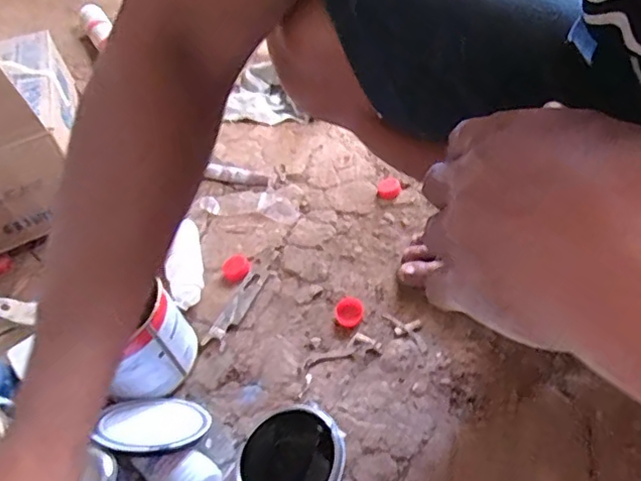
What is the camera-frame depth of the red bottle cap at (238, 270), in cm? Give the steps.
Edges: (224, 279), (247, 257)
Real span across the line of sight ≈ 3.9 cm
Span in pixels = √((247 - 224)² + (279 - 257)²) = 32 px
Focal length ≈ 580 px
Depth = focal length × real span / span in pixels = 580 × 3.9 / 32 = 70.7 cm
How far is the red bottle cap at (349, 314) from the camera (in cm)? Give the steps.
Edges: (349, 295), (349, 329)
Real span across the line of sight ≈ 3.9 cm
Span in pixels = 329 - 295 = 34 px
Depth = focal length × real span / span in pixels = 580 × 3.9 / 34 = 66.5 cm
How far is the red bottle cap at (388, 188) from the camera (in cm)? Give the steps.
Edges: (376, 188), (402, 188)
Real span across the line of sight ≈ 3.5 cm
Span in pixels = 402 - 376 = 26 px
Depth = focal length × real span / span in pixels = 580 × 3.5 / 26 = 78.1 cm
